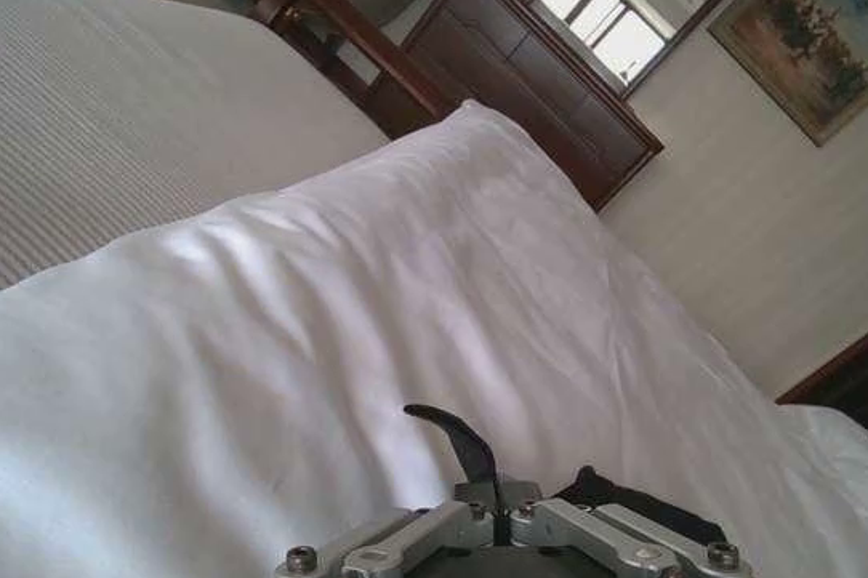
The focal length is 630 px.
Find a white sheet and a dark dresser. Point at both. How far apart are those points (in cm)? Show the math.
White sheet: at (172, 410), depth ≈ 20.9 cm
Dark dresser: at (481, 44), depth ≈ 268.9 cm
Difference in the image plane ≈ 133.9 cm
Depth difference = 268.9 - 20.9 = 248.0 cm
Total distance = sqrt(difference in the image plane^2 + depth difference^2) = sqrt(133.9^2 + 248.0^2) = 281.8 cm
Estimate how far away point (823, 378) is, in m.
3.381
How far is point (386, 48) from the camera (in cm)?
138.8
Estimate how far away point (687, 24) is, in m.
2.927
